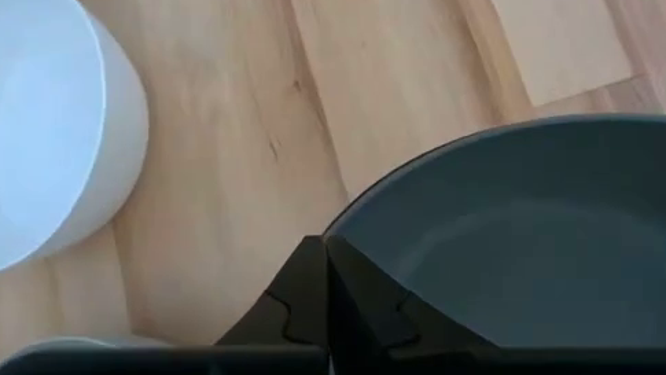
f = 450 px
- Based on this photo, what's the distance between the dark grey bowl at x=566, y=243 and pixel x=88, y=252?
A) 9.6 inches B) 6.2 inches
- A
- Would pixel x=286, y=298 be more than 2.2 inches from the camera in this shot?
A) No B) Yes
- B
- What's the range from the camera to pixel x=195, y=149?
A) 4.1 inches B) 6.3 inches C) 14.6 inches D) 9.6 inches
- D
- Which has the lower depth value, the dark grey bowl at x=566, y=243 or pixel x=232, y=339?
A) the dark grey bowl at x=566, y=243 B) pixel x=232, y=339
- B
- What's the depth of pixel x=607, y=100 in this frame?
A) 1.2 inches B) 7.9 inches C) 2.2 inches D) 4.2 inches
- B
